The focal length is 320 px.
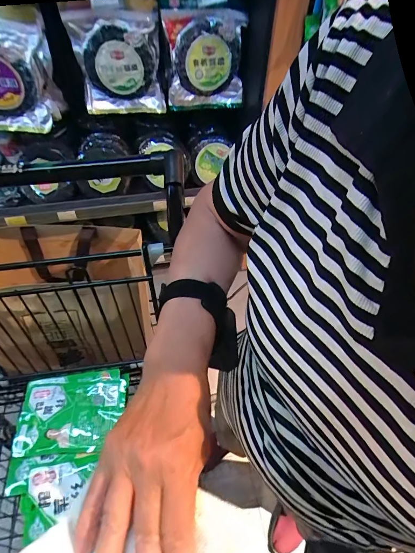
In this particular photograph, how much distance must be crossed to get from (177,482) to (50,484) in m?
0.368

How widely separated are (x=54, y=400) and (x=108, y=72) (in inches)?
36.63

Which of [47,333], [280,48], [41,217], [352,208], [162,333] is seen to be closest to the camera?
[352,208]

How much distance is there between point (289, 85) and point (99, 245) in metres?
0.453

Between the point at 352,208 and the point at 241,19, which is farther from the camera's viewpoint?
the point at 241,19

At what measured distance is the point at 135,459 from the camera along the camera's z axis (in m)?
0.212

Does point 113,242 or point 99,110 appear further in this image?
point 99,110

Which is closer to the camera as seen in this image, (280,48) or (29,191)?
(280,48)

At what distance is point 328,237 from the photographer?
204mm

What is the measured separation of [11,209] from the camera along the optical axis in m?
1.255

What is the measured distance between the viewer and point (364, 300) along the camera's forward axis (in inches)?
7.17

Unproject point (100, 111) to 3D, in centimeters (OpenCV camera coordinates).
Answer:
(-36.3, -56.3, 108.1)

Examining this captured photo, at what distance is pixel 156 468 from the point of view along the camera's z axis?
0.675ft

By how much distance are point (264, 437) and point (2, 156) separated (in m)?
1.507

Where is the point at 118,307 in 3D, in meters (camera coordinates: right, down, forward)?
(-0.151, 0.054, 0.541)

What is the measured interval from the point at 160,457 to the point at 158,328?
105 millimetres

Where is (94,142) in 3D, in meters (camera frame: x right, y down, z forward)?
(-0.421, -0.499, 1.185)

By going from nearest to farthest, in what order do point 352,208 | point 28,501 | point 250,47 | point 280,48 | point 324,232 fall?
point 352,208 < point 324,232 < point 28,501 < point 280,48 < point 250,47

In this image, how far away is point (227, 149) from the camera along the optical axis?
1194mm

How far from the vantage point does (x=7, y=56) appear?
954 mm

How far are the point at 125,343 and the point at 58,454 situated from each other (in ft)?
0.640

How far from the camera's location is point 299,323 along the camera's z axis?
0.229m

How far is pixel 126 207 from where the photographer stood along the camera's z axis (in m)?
1.272
